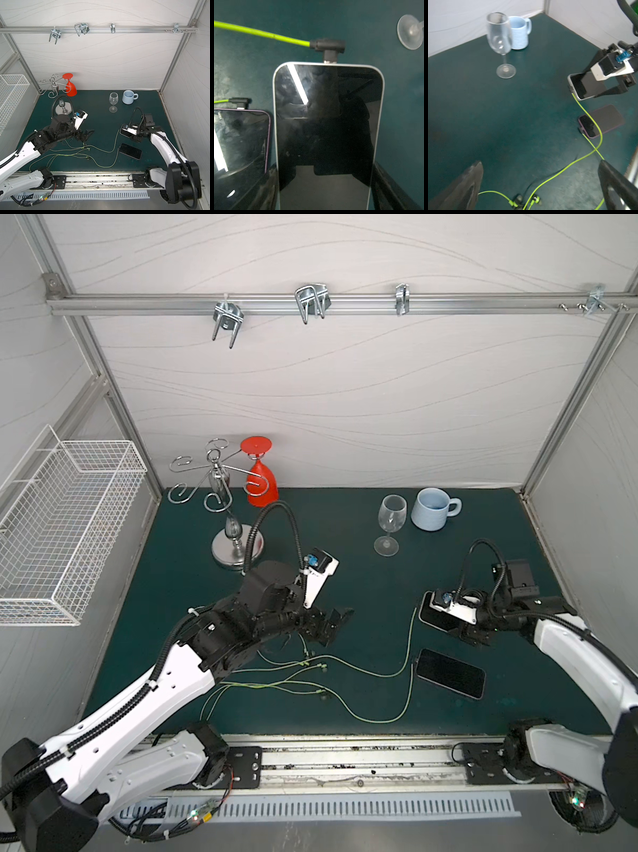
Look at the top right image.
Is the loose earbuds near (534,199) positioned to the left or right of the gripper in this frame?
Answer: left
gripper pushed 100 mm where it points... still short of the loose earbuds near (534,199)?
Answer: No.
